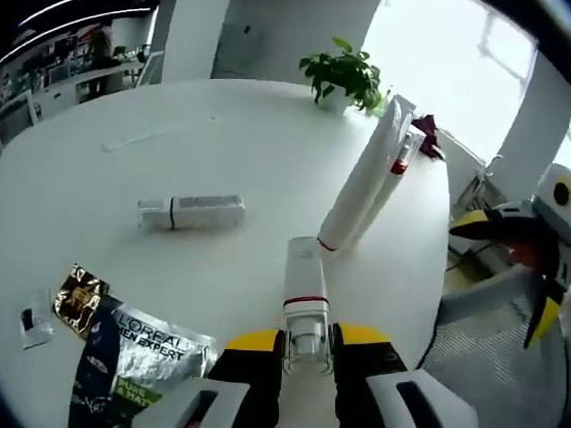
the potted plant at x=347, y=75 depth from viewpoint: 75cm
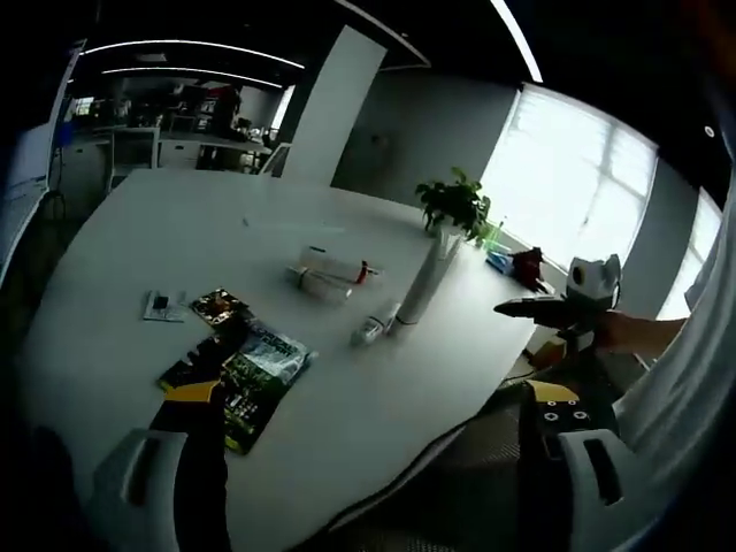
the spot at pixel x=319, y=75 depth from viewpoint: 204cm
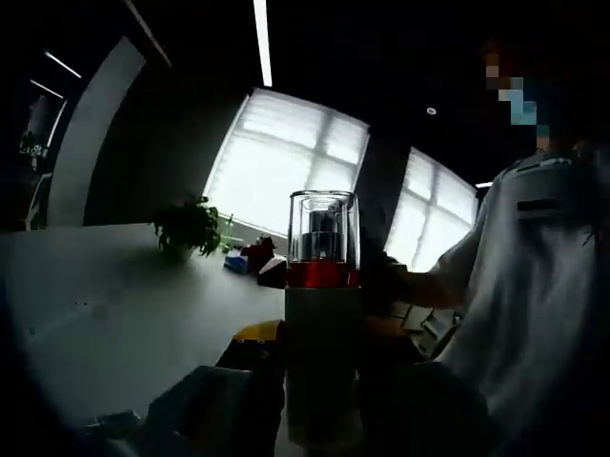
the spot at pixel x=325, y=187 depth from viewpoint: 252cm
